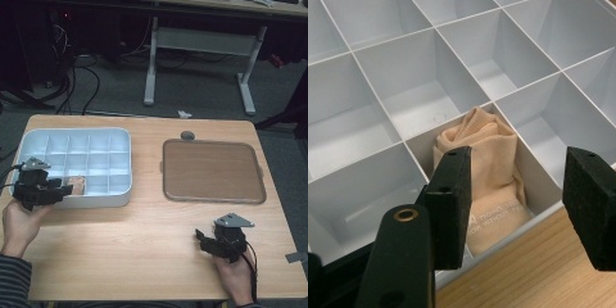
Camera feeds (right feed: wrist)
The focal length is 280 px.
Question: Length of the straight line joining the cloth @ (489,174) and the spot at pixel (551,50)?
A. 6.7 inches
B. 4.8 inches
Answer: A.

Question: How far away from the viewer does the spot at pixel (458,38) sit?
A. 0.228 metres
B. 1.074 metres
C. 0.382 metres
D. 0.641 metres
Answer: A.

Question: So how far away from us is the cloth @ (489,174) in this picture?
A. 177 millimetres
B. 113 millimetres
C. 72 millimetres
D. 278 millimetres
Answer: A.

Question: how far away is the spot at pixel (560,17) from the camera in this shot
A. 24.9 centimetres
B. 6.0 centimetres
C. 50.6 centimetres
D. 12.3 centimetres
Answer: A.

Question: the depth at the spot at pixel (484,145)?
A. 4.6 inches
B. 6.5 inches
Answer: B.

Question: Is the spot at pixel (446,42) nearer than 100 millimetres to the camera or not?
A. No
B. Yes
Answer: A.

